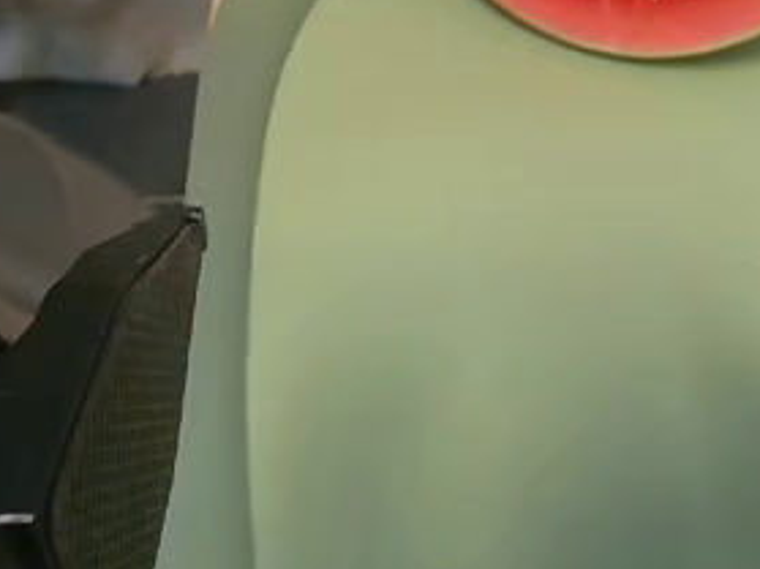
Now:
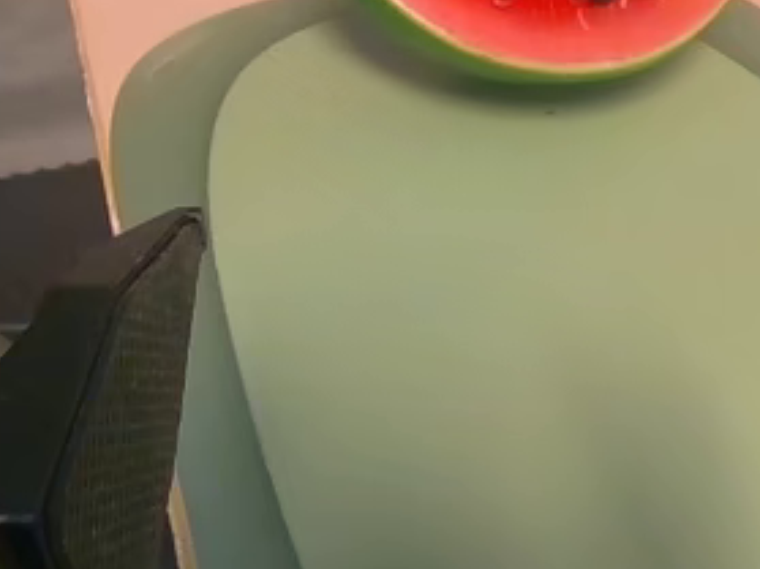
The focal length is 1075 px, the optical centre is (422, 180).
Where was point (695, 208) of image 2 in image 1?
[755, 151]
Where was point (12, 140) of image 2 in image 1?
hidden
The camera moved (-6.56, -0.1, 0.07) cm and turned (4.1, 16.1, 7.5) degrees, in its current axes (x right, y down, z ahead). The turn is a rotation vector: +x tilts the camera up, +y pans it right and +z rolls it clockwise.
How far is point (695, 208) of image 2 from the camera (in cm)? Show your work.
Match in image 1: (755, 151)
Lens distortion: small
Corrected for the turn = (755, 151) rotated by (-4.1, -16.1, -7.5) degrees = (442, 206)
Shift in x = 442 - 695 = -253 px
Pixels from centre = 442 - 422 = 20 px
Depth = (focal length × move right - pixels from centre × move ahead) / shift = (1075 × (-6.56) - 20 × 0.07) / (-253) = (-7052 - 1.4) / (-253) = -7053.4 / (-253) = 27.9 cm
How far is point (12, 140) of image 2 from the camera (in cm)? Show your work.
Match in image 1: hidden, so can't triangulate
Estimated depth ≈ 114.3 cm
